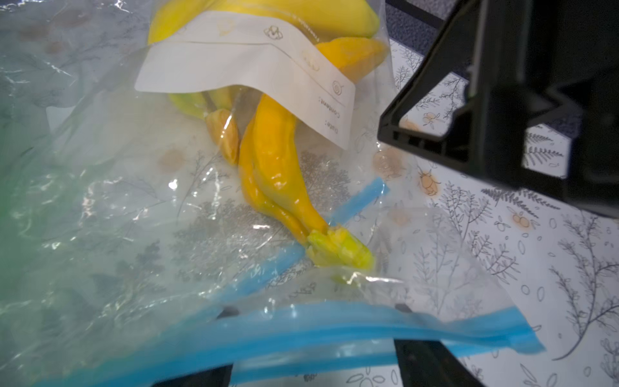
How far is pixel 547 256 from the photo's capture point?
173mm

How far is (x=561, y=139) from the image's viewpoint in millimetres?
239

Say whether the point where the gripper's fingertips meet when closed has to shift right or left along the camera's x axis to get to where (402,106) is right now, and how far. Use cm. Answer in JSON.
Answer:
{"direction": "right", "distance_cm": 4.5}

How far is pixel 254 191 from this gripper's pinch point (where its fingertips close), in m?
0.082

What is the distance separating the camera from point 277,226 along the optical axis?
16.1cm

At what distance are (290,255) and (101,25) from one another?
0.336 metres

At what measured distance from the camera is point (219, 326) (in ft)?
0.260

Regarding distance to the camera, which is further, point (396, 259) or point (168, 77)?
point (396, 259)

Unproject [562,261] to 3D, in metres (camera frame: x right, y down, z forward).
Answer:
(0.197, 0.052, 0.172)

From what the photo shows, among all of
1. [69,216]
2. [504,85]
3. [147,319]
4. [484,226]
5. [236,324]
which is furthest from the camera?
[484,226]

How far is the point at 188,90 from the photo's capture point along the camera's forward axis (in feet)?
0.434

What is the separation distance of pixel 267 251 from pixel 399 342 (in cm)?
9.5

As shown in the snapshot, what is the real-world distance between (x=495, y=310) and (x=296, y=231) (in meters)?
0.146

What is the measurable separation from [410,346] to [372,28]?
0.678ft

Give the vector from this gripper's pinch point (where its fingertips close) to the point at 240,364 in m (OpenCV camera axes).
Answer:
(-0.039, 0.036, 0.021)

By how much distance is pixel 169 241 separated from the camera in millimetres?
150

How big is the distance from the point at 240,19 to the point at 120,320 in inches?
7.34

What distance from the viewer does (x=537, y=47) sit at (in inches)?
2.31

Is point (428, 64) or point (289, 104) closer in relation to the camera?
point (428, 64)

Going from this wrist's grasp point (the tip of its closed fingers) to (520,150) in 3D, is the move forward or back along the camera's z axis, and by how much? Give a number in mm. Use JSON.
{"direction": "back", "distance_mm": 29}

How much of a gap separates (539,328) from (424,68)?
180mm

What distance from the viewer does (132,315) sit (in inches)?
5.07

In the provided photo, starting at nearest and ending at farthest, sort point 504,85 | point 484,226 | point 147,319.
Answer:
point 504,85, point 147,319, point 484,226

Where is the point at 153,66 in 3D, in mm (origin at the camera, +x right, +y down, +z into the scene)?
(-101, -75, 138)

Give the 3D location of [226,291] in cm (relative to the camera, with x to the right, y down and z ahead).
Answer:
(-5.5, 6.0, 13.9)

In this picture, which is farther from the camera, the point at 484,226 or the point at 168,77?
the point at 484,226

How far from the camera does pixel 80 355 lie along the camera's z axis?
11.8 cm
